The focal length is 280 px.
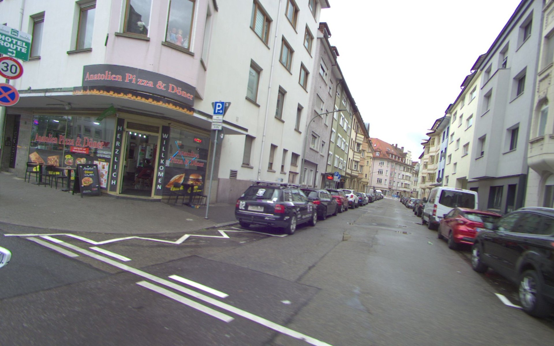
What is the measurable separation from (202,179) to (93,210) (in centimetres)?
445

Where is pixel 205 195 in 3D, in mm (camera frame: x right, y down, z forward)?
(-2934, 582, 11534)

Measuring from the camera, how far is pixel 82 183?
912 cm

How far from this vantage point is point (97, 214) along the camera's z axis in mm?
7473

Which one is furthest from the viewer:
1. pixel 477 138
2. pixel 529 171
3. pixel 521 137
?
pixel 477 138

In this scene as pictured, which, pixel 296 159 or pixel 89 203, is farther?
pixel 296 159

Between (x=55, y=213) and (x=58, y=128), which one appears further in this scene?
(x=58, y=128)

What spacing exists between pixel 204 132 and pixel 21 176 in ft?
27.7

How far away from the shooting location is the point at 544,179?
45.5 ft

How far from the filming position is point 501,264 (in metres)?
5.82

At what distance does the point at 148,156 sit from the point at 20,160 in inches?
202

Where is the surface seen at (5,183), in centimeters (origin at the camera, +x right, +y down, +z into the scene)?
(-993, 8, 1036)

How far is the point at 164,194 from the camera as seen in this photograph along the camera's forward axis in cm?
1009

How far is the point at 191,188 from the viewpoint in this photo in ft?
36.8

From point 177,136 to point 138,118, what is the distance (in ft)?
13.8

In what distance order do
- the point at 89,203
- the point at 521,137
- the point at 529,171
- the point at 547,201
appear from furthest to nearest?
the point at 521,137 → the point at 529,171 → the point at 547,201 → the point at 89,203

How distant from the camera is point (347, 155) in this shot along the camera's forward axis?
4519 cm

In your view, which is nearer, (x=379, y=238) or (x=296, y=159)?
(x=379, y=238)

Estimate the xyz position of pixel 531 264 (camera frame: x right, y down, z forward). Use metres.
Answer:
(4.29, 1.37, 4.83)

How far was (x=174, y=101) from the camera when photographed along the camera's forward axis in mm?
9802

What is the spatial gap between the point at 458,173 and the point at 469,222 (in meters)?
26.1

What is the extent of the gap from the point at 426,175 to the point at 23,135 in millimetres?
67456

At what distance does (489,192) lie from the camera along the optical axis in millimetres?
20388
